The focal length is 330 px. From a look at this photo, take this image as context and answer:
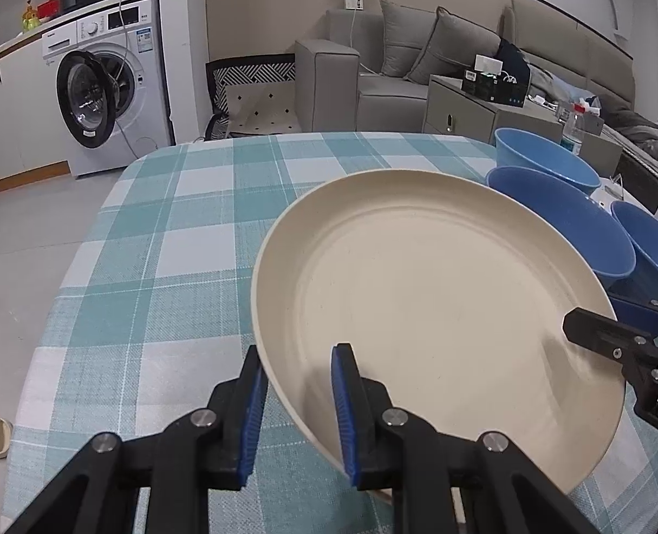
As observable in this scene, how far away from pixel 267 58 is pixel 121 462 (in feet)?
6.870

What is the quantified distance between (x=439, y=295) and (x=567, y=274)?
0.093 metres

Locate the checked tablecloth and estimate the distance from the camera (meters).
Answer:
[174, 255], 0.295 meters

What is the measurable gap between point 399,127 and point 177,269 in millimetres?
1296

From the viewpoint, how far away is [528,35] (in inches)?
62.54

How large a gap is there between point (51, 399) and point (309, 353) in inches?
8.10

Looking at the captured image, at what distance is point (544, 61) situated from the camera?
1685 millimetres

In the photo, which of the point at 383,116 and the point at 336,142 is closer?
the point at 336,142

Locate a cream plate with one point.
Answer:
[440, 298]

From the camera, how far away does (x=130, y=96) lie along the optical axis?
1178 mm

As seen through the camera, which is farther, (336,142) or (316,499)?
(336,142)

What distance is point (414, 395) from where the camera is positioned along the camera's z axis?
131 mm

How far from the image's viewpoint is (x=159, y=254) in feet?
0.969

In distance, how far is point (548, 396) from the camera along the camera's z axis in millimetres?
133

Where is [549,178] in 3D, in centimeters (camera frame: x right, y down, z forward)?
(24.7, -9.7, 30.1)

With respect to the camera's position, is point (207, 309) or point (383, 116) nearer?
point (207, 309)

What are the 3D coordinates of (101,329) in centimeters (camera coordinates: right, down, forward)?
(-18.5, 5.1, 22.2)

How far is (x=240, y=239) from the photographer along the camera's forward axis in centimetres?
31.7

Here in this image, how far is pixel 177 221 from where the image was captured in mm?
337
